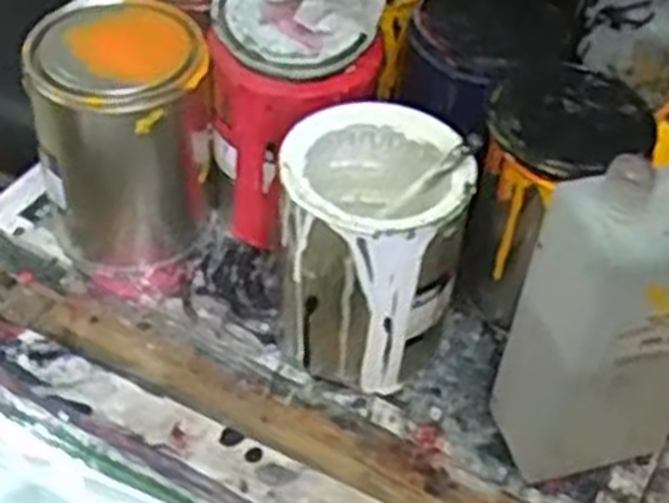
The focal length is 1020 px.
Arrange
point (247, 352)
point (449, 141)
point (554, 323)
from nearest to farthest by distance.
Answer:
point (554, 323) → point (449, 141) → point (247, 352)

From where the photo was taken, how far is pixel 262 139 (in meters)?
0.636

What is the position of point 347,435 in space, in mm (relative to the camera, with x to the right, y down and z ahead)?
(8, 110, 612)

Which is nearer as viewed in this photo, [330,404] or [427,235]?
[427,235]

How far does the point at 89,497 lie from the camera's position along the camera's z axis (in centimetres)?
55.4

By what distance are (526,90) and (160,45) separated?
0.740 ft

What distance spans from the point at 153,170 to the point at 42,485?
0.199 meters

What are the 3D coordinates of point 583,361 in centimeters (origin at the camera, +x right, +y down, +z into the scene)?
(13.1, 5.8, 53.0)

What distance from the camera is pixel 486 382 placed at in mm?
651

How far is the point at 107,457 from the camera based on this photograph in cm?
56.6

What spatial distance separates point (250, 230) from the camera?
2.297 feet

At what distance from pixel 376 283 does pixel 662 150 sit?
0.194 m

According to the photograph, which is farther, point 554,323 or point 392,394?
point 392,394

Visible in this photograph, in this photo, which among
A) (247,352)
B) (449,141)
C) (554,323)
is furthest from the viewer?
(247,352)

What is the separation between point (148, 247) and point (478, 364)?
231 mm

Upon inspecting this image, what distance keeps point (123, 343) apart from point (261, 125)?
164 mm

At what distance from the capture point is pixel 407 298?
1.875 ft

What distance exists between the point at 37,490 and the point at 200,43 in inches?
10.81

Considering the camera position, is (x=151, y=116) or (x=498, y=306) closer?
(x=151, y=116)

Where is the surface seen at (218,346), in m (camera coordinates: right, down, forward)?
(-0.073, 0.060, 0.651)

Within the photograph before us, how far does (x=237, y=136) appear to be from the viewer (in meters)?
0.648

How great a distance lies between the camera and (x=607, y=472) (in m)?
0.601

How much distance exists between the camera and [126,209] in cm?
65.7
